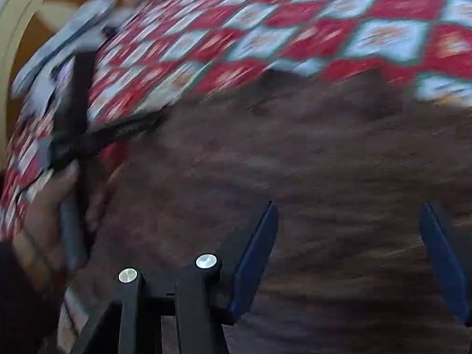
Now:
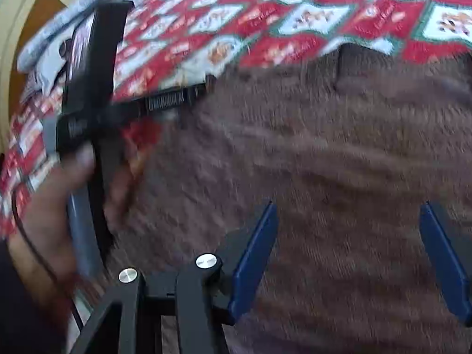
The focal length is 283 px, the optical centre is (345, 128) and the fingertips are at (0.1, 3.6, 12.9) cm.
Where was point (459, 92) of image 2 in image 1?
[357, 107]
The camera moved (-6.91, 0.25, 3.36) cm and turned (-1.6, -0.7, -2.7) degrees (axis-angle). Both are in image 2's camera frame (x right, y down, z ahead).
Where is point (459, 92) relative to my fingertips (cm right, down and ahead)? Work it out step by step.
Match in image 1: (357, 107)
Lens distortion: too large to triangulate
Estimated depth: about 19.4 cm
Right of the camera: about 8.4 cm
Down from the camera: about -2.6 cm
Offset = (right, down, depth) - fingertips = (8.4, -2.6, 19.4) - (0.1, 3.6, 12.9) = (8.3, -6.2, 6.5) cm
Would closing now pinch that exact spot? no
